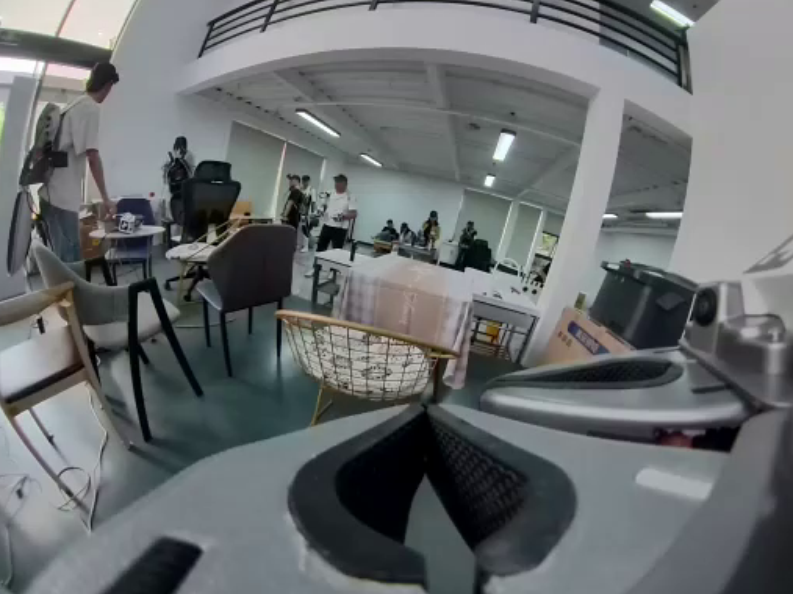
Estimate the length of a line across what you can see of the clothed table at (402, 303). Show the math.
Real span ≈ 65.5 cm
Edges: (346, 275), (468, 336)
Apparent span = √((468 − 346)² + (336 − 275)²) = 136 px
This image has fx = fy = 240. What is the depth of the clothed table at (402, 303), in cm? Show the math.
Distance from the camera = focal length × real span ÷ apparent span = 240 × 65.5 ÷ 136 = 115.6 cm
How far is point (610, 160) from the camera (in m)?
1.35
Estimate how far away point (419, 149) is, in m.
4.67
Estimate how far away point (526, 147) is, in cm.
338.3
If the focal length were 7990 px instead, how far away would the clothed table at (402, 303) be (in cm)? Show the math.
Distance from the camera = focal length × real span ÷ apparent span = 7990 × 65.5 ÷ 136 = 3848.1 cm
